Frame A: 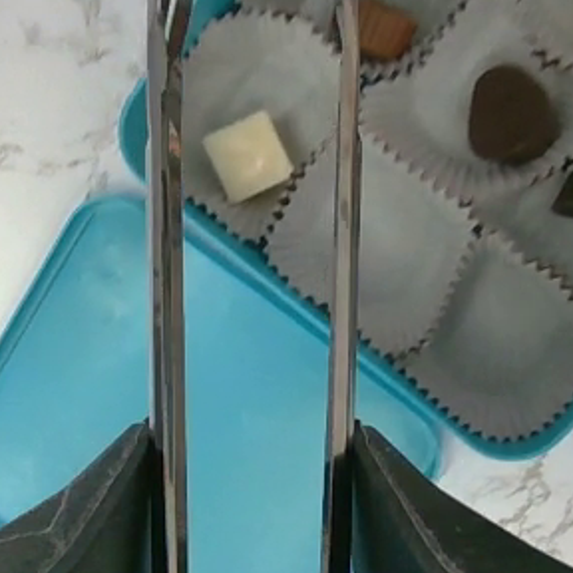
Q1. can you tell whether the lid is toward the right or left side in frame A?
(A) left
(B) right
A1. A

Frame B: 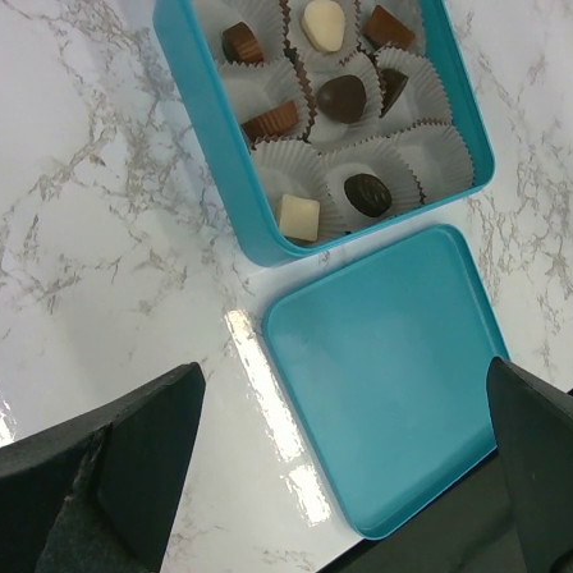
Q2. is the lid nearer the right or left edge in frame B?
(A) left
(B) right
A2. B

